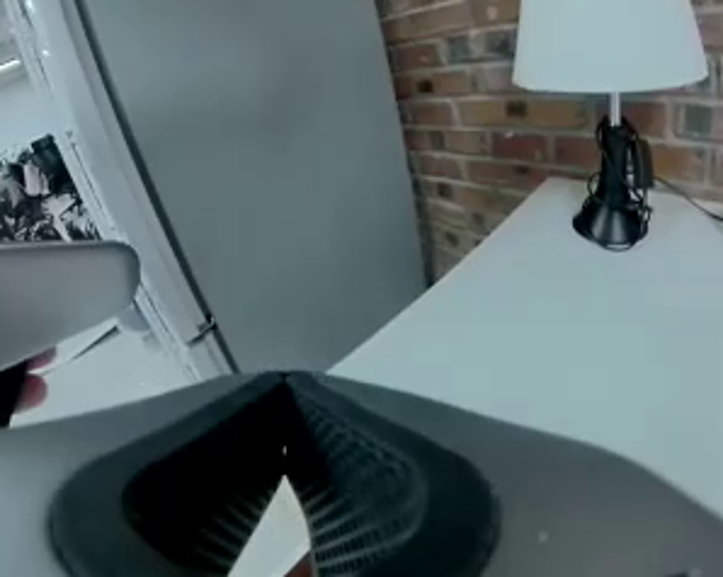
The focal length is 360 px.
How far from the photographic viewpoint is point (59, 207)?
11.028ft

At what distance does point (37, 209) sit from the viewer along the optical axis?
10.549 feet

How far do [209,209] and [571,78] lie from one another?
18.43 inches

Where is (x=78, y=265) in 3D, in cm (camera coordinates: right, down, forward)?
(-7.9, -0.3, 8.5)

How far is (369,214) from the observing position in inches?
27.81

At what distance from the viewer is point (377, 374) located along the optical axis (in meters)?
0.361

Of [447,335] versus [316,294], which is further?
[316,294]

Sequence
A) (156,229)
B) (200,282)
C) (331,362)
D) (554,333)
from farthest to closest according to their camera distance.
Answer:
(331,362), (200,282), (156,229), (554,333)

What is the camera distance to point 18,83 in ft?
9.682

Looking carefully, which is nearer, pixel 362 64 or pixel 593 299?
pixel 593 299

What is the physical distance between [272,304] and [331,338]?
17.4 cm

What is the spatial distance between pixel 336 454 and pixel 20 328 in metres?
0.085

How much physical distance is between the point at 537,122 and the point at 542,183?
110 millimetres

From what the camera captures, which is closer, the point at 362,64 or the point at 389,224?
the point at 362,64

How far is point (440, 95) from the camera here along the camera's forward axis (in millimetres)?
650

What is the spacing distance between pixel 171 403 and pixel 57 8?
463 millimetres

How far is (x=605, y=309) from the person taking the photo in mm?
357

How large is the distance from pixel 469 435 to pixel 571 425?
262 millimetres

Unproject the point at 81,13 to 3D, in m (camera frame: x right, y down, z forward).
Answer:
(-0.322, -0.307, 0.265)

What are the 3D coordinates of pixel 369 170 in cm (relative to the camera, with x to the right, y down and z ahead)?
(2.0, -21.9, 66.6)

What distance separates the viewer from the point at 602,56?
0.264 meters

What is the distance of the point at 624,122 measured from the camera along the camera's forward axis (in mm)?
368

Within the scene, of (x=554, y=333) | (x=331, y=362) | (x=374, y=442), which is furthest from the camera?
(x=331, y=362)
